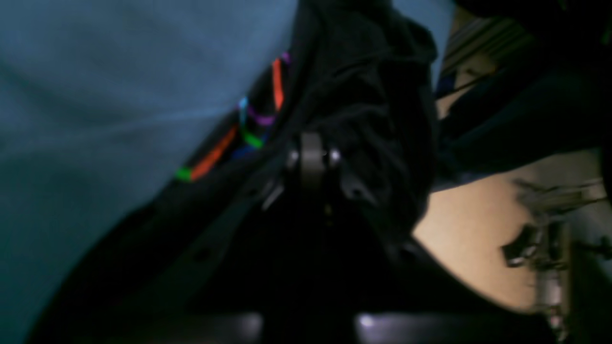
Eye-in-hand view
Which is the far one, the surface at (188,80) or the surface at (519,117)?
the surface at (519,117)

Compare the depth of the surface at (254,18) and the surface at (454,161). Which is farther?
the surface at (454,161)

Can you tell me whether the surface at (453,165) or the surface at (59,208) is closer to the camera?
the surface at (59,208)

what depth is the surface at (507,207) at
(Unit: inches)
around 59.8 inches

